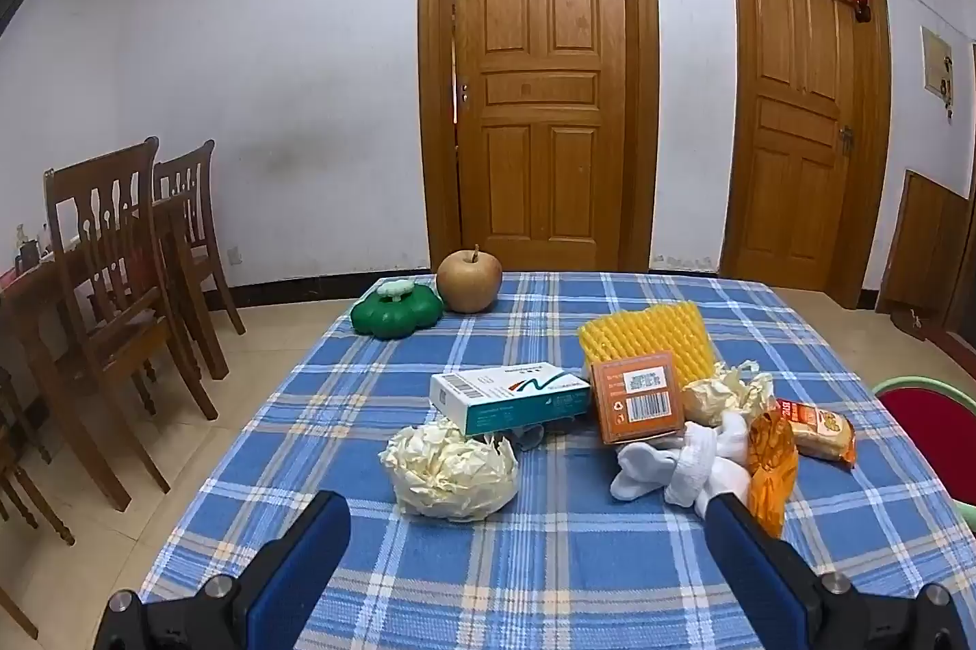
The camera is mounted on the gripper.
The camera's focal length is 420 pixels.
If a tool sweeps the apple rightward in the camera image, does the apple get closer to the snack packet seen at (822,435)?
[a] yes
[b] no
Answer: [a]
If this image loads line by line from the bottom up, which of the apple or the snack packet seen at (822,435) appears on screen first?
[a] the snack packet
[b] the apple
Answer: [a]
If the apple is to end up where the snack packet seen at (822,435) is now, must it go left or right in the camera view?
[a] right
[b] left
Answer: [a]
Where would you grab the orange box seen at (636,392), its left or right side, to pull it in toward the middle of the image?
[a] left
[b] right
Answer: [a]
